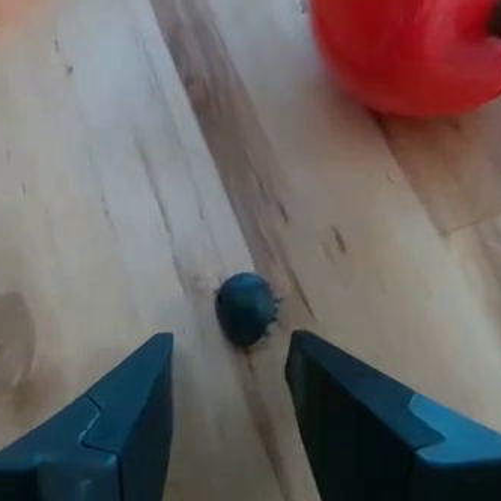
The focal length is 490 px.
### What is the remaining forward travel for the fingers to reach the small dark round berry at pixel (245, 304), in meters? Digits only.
0.007

